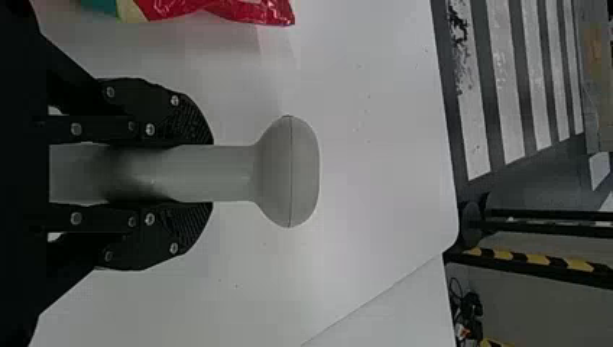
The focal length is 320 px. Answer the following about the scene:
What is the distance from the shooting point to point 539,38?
3593 millimetres

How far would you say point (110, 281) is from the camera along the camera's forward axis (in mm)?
216

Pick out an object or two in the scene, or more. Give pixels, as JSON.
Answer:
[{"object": "scanner", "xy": [289, 174]}]

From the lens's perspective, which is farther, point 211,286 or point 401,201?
point 401,201

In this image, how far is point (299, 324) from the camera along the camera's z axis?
0.317m

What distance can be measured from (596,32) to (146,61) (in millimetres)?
7420

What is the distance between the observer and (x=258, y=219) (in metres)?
0.294

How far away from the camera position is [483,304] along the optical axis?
214.0cm

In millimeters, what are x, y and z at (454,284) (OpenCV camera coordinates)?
(939, 736, 2048)

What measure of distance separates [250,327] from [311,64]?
0.272 meters

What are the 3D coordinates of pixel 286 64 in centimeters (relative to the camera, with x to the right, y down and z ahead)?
(-2.5, -11.1, 32.4)

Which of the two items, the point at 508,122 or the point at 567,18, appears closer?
the point at 508,122

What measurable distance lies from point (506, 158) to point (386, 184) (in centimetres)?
286.1

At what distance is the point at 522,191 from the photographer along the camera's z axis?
9.797ft

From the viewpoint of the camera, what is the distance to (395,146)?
434mm

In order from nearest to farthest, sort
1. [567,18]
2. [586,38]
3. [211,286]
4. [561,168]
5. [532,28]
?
[211,286] → [532,28] → [561,168] → [567,18] → [586,38]

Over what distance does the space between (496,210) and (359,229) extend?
2437 millimetres

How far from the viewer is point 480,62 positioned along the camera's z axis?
2490 mm
